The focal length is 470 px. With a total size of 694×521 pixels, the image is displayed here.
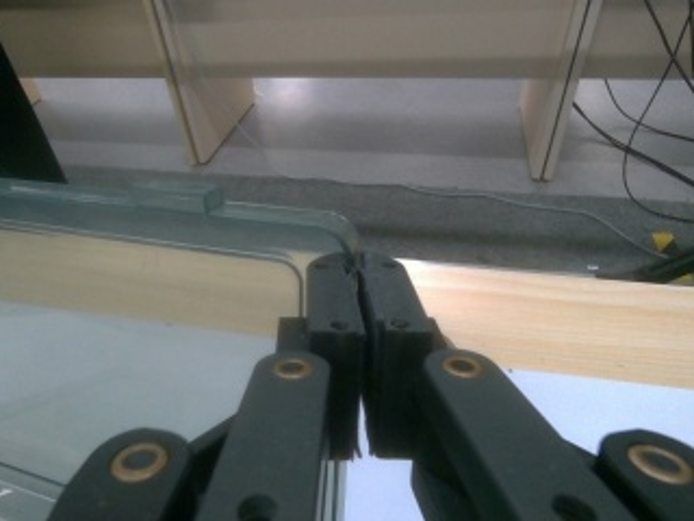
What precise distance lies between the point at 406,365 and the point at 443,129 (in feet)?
6.17

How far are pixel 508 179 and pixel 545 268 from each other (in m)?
0.42

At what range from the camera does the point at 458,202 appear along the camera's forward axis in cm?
149.2

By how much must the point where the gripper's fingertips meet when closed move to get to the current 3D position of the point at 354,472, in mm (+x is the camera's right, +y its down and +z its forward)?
(3, 91, 106)

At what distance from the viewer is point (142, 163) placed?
5.722 ft

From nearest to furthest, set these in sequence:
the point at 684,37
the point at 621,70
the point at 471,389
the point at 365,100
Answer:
the point at 471,389 → the point at 684,37 → the point at 621,70 → the point at 365,100

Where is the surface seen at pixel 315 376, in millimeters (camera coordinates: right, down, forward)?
(-5, 17, 68)

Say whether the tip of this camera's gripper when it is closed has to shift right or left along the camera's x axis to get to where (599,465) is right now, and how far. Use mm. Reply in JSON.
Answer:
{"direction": "right", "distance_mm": 30}

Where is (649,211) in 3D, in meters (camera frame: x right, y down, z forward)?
(0.863, -0.140, 1.415)

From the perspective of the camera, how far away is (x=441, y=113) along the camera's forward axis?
1.94m

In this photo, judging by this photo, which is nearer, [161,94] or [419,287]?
[419,287]

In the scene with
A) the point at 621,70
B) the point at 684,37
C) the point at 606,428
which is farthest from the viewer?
the point at 621,70

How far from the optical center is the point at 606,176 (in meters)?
1.56

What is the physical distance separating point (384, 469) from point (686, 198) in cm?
159.0

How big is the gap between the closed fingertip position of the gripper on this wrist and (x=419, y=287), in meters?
0.23

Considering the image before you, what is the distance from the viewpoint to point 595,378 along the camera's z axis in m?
0.25

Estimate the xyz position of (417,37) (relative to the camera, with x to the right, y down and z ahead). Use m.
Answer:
(0.195, -0.625, 1.340)

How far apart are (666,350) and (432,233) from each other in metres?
1.11

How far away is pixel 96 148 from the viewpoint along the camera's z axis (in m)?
1.86

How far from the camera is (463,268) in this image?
346 millimetres

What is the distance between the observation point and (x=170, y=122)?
1997mm

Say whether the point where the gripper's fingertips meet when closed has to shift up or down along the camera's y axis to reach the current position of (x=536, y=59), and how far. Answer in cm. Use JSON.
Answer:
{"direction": "up", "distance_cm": 56.1}

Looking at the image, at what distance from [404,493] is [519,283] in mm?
176

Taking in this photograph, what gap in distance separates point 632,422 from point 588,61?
1.33 meters

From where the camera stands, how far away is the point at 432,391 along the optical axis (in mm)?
67

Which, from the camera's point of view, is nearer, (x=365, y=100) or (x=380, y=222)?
(x=380, y=222)
